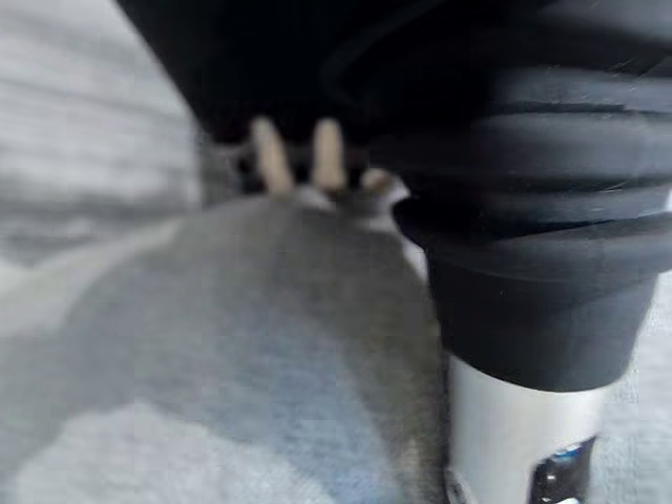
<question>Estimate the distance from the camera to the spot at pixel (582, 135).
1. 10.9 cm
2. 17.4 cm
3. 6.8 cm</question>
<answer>3</answer>
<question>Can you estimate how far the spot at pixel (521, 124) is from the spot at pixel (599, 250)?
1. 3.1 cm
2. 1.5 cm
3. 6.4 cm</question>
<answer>1</answer>
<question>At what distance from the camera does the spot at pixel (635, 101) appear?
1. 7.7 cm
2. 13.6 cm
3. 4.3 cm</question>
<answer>1</answer>
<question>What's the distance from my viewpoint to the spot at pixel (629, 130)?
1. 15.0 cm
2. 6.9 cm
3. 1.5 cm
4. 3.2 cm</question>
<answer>2</answer>
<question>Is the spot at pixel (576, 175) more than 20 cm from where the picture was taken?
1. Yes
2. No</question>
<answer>2</answer>
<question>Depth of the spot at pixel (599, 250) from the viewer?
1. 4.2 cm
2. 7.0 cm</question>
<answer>2</answer>
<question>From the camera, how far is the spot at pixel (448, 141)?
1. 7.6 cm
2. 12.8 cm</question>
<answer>1</answer>
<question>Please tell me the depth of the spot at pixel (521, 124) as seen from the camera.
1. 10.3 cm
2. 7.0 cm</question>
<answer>2</answer>
